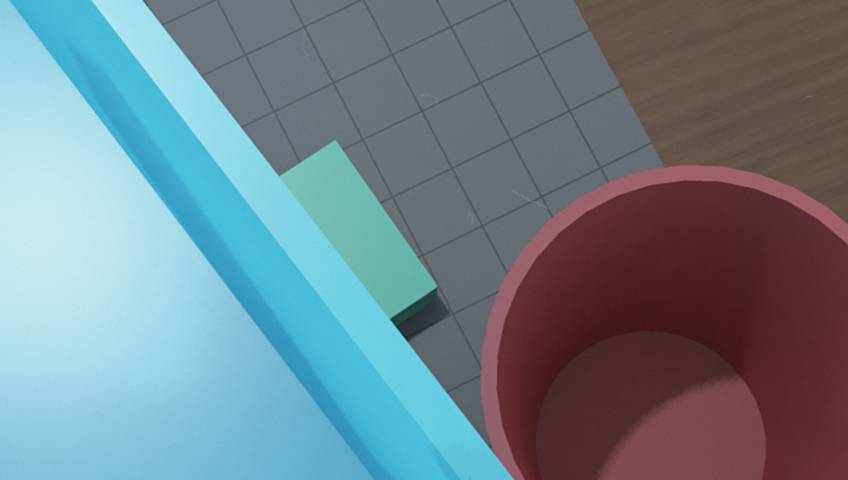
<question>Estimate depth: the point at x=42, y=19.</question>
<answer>~47.8 centimeters</answer>
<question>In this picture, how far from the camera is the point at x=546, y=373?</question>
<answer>~49.7 centimeters</answer>
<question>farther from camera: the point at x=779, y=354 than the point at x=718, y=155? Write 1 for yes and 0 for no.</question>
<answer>0</answer>
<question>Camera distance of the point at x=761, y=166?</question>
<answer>~145.7 centimeters</answer>
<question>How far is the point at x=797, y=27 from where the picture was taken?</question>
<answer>~147.9 centimeters</answer>
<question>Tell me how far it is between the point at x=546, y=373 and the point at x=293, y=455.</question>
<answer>~6.1 centimeters</answer>
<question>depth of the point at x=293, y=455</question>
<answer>~50.8 centimeters</answer>
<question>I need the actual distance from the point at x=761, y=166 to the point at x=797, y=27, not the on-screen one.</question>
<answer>~10.0 centimeters</answer>
